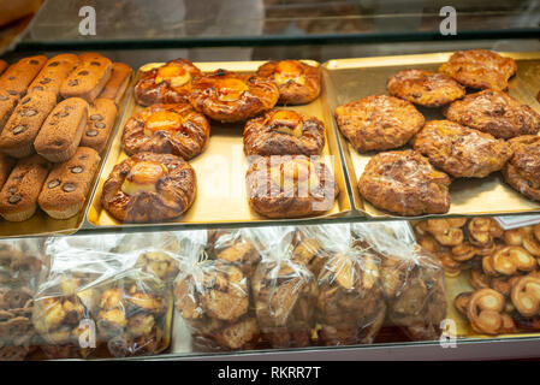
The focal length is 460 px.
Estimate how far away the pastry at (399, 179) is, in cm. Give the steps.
Edges: (357, 183), (451, 183)
Physical size: about 10.9 cm
Size in pixels = 451 - 357 = 94 px
Depth = focal length * physical size / size in pixels = 460 * 10.9 / 94 = 53.3 cm
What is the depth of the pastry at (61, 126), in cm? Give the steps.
Edges: (79, 97), (47, 160)
Physical size: about 7.9 cm
Size in pixels = sqrt((79 - 47)^2 + (160 - 97)^2) = 71 px
Depth = focal length * physical size / size in pixels = 460 * 7.9 / 71 = 51.2 cm
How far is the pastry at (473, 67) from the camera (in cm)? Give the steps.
Edges: (441, 65), (515, 74)
Physical size: about 11.1 cm
Size in pixels = sqrt((515 - 441)^2 + (74 - 65)^2) = 75 px
Depth = focal length * physical size / size in pixels = 460 * 11.1 / 75 = 68.1 cm
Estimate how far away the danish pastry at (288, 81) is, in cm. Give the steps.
Edges: (255, 73), (320, 73)
Physical size: about 9.8 cm
Size in pixels = 320 - 255 = 65 px
Depth = focal length * physical size / size in pixels = 460 * 9.8 / 65 = 69.4 cm
